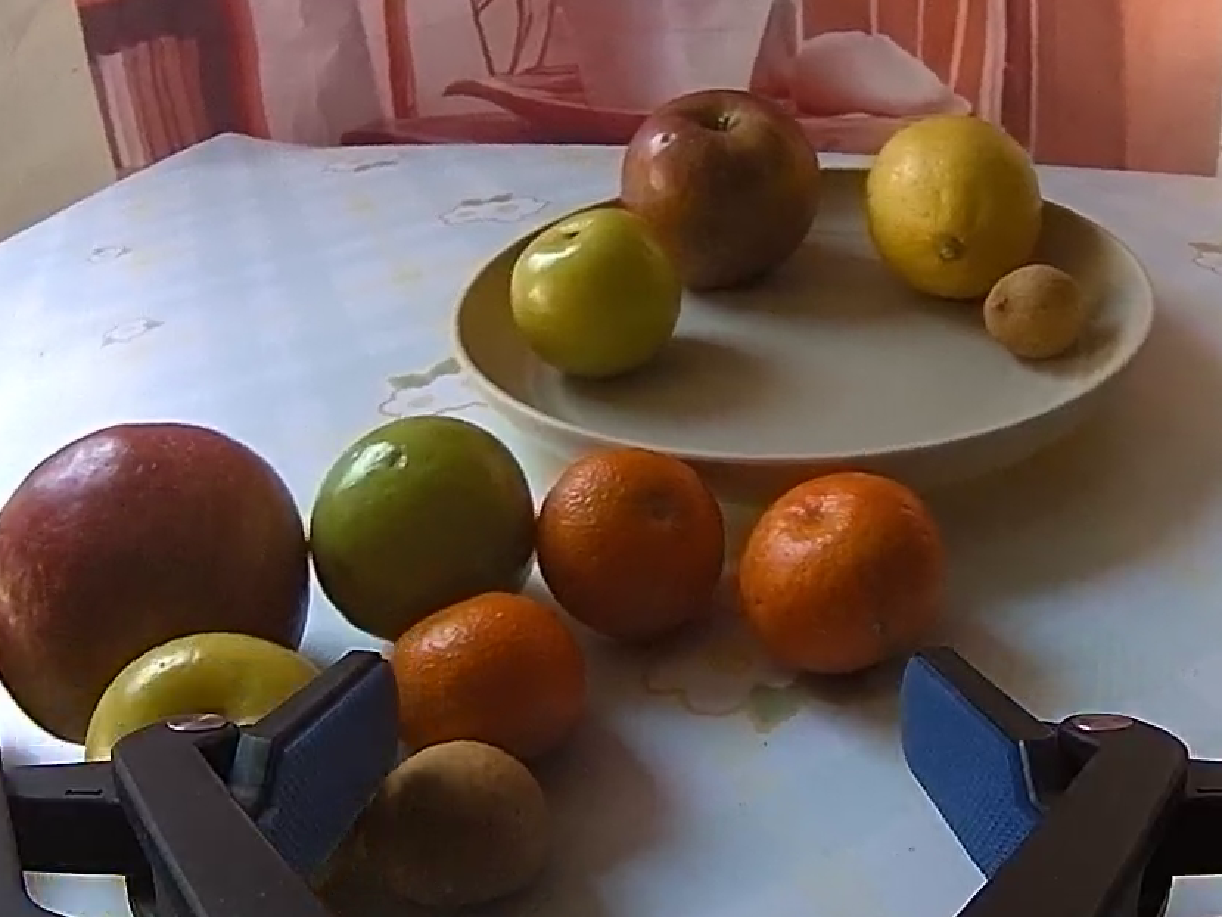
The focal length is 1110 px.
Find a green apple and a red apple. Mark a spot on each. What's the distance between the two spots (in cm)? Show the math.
Green apple: at (597, 300), depth ≈ 29.2 cm
Red apple: at (720, 173), depth ≈ 32.7 cm
Gap across the image ≈ 5.5 cm
Depth gap = 32.7 - 29.2 = 3.5 cm
Straight-line distance = √(gap across the image² + depth gap²) = √(5.5² + 3.5²) = 6.5 cm
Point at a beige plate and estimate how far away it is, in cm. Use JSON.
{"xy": [786, 379], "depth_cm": 30.1}
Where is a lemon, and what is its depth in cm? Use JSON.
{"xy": [950, 186], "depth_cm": 30.4}
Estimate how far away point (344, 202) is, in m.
0.500
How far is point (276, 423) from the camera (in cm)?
31.6
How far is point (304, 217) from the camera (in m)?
0.489
